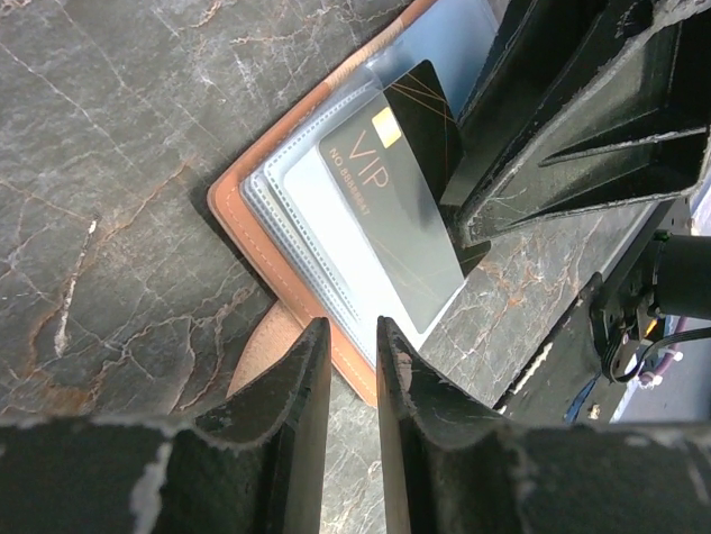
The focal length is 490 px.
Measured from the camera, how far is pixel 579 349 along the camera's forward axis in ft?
1.036

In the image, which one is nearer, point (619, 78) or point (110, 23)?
point (110, 23)

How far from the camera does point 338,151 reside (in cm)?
14.9

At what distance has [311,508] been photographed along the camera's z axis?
0.096m

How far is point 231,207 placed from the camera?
5.35 inches

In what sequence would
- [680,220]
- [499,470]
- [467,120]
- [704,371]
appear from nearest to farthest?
[499,470] < [467,120] < [680,220] < [704,371]

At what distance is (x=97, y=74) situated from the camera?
115 mm

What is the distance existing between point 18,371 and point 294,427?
0.078m

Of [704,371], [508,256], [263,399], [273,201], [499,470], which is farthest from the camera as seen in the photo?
[704,371]

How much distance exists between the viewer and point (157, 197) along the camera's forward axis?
12.8 centimetres

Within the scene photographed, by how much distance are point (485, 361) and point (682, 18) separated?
0.164m

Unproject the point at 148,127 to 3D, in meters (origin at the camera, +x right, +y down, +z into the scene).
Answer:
(-0.053, -0.036, 0.125)

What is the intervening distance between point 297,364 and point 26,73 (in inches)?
3.43

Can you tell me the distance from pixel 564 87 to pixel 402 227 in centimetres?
6.6

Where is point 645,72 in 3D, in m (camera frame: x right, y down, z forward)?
(0.086, -0.058, 0.143)

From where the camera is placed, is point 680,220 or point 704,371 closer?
point 680,220

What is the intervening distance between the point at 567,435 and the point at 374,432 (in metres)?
0.169

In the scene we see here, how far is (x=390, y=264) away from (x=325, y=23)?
0.083 meters

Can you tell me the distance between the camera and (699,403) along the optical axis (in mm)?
551

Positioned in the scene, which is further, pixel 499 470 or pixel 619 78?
pixel 619 78

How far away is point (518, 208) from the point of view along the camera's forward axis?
0.164m

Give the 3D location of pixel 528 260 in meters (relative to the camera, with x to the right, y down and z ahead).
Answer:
(0.094, -0.004, 0.262)

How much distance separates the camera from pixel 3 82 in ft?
0.340
